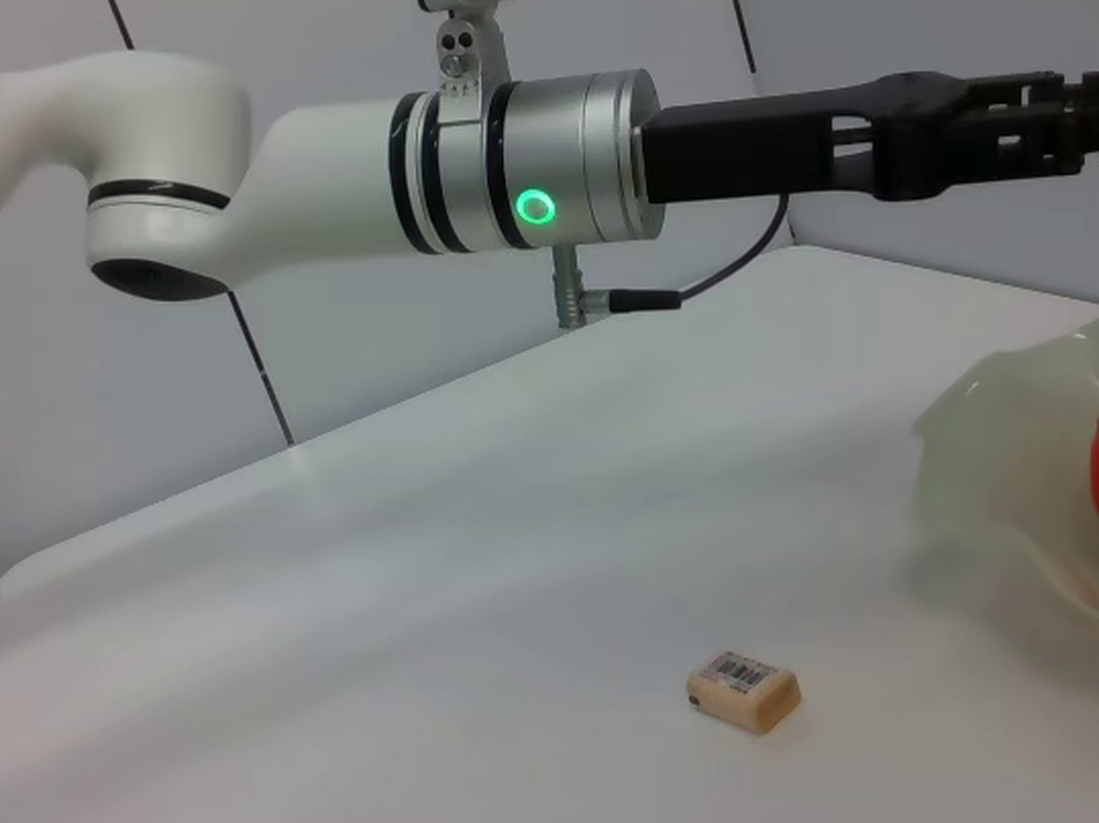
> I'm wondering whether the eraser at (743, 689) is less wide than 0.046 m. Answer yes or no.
yes
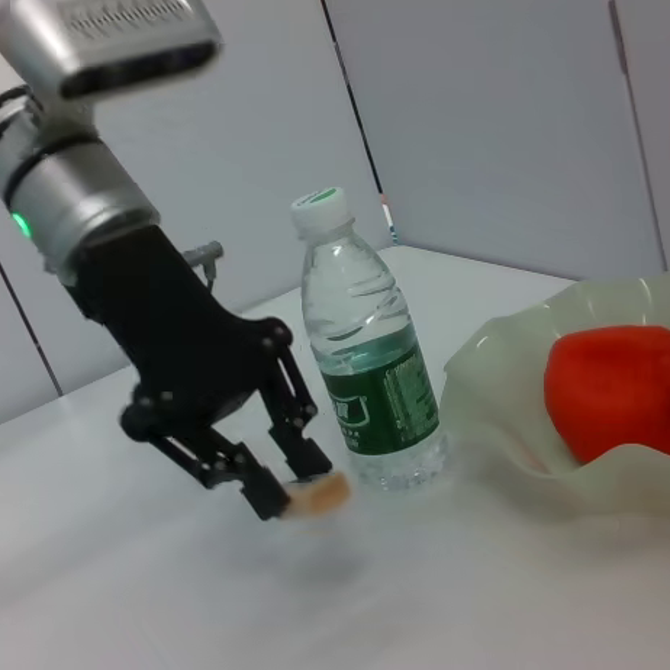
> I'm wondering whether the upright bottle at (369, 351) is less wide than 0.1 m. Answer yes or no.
yes
